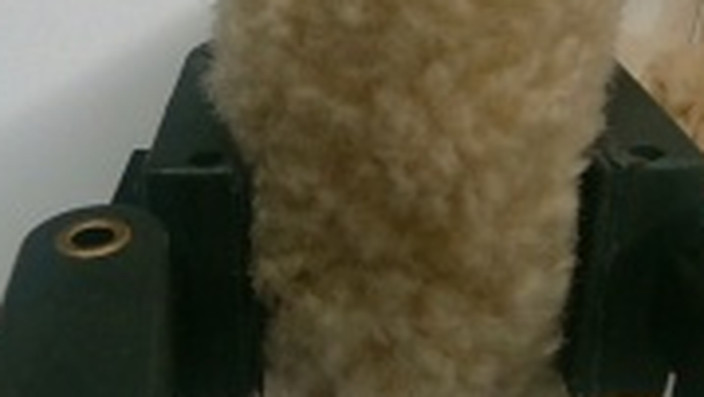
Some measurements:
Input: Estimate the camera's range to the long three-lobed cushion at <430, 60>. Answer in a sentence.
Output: The long three-lobed cushion at <430, 60> is at a depth of 0.078 metres.
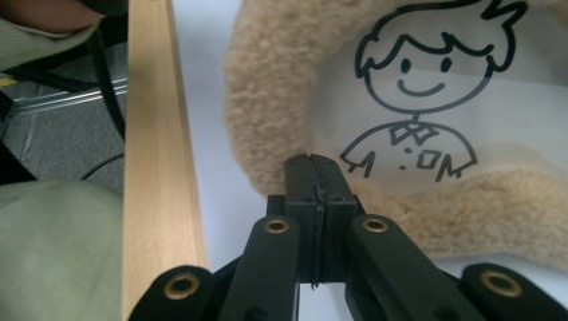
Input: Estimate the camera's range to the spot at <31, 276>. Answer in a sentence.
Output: The spot at <31, 276> is at a depth of 0.180 metres.
